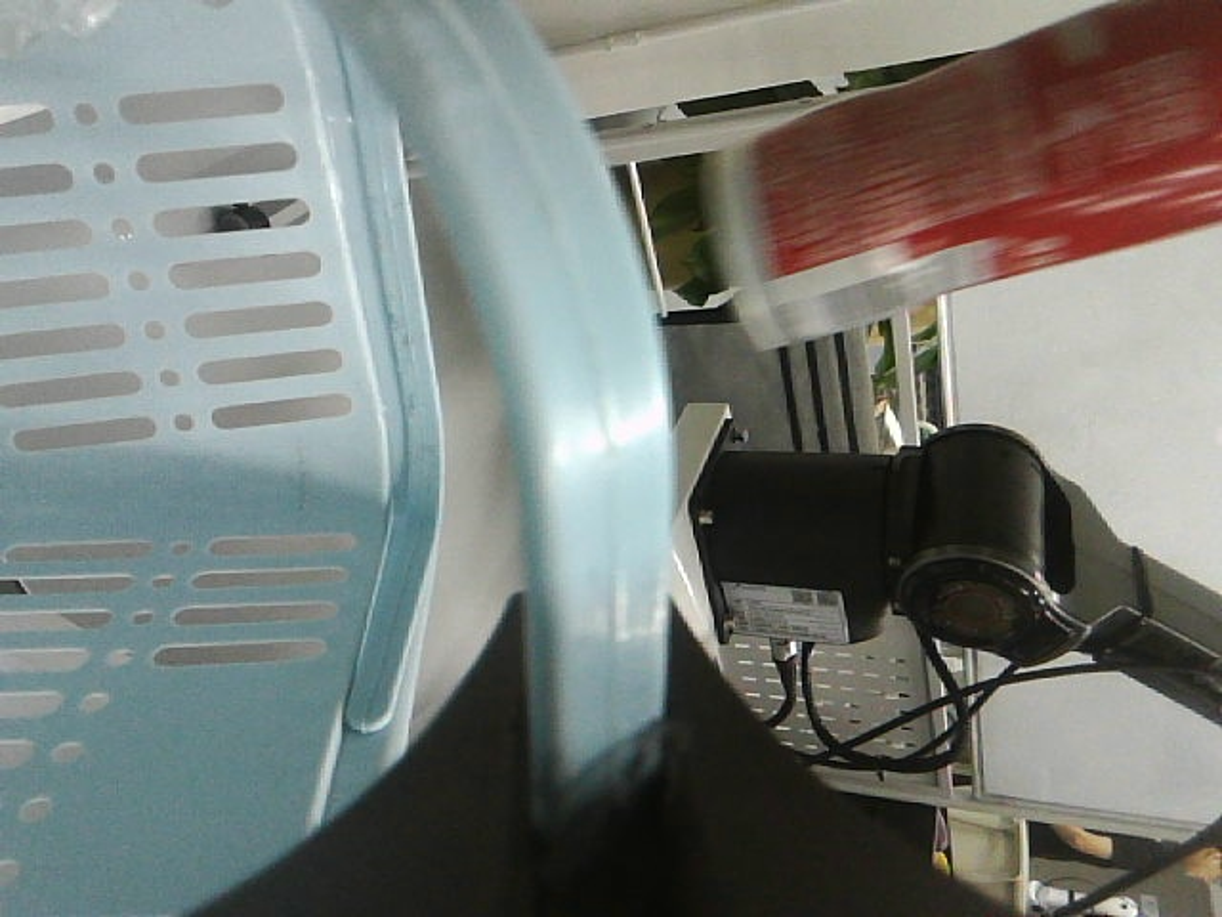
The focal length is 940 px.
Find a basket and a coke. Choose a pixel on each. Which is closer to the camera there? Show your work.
Basket: at (193, 383), depth ≈ 27.0 cm
Coke: at (993, 161), depth ≈ 20.5 cm
Comparison: 20.5 < 27.0
Closer to the camera: coke
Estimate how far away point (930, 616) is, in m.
0.421
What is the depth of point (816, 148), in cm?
22.5
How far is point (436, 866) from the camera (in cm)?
6.3
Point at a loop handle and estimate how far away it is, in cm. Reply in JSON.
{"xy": [594, 440], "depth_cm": 7.3}
